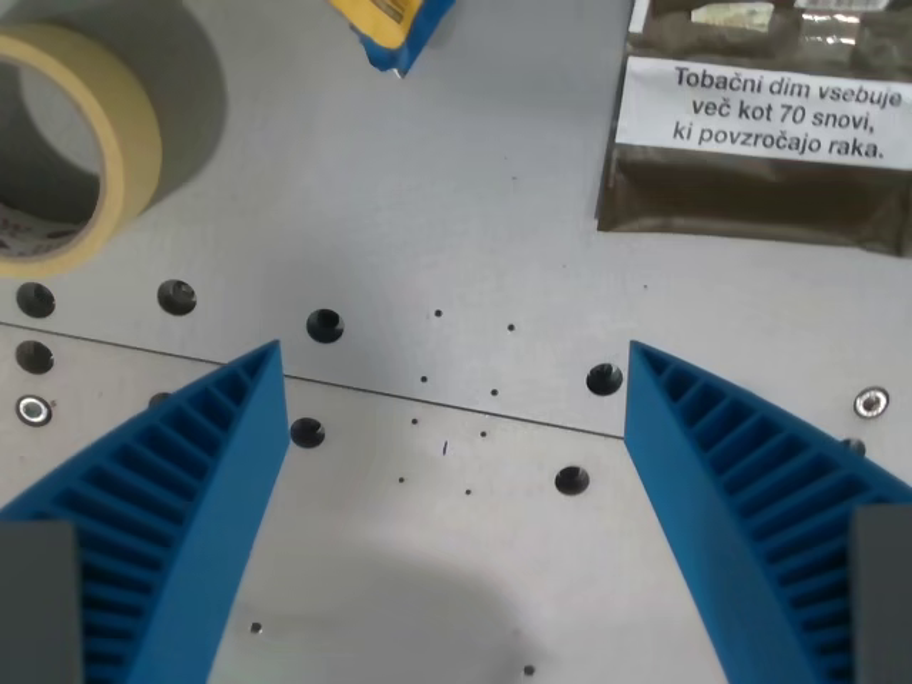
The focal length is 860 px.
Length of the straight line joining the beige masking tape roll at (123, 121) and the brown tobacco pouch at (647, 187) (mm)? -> 220
